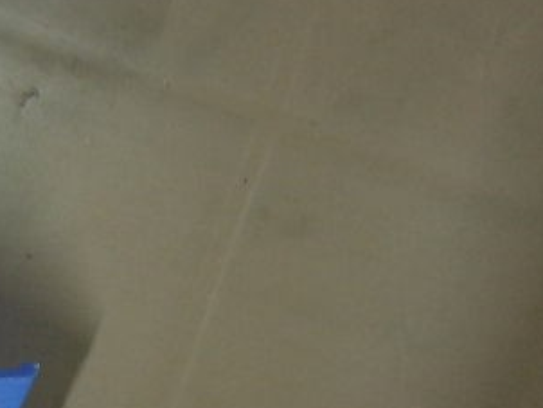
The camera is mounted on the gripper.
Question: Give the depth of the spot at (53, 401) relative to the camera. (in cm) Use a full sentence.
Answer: The depth of the spot at (53, 401) is 44.4 cm.

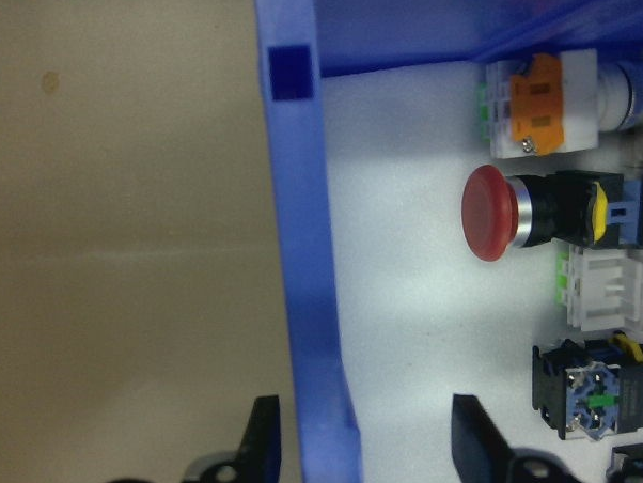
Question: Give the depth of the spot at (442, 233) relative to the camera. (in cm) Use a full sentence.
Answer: The depth of the spot at (442, 233) is 24.2 cm.

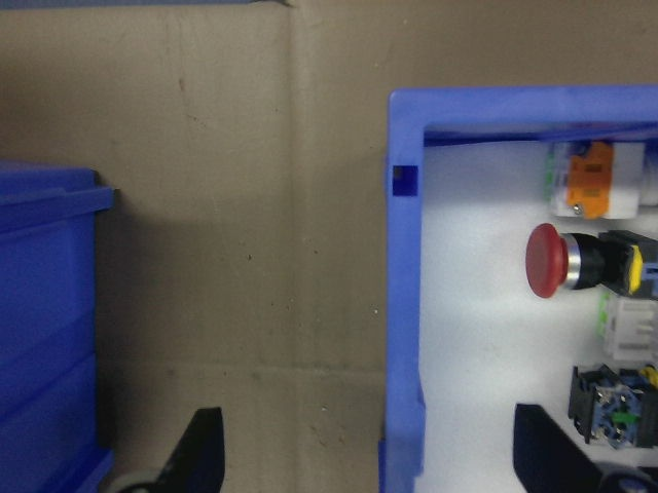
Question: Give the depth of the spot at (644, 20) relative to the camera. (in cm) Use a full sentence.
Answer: The depth of the spot at (644, 20) is 26.2 cm.

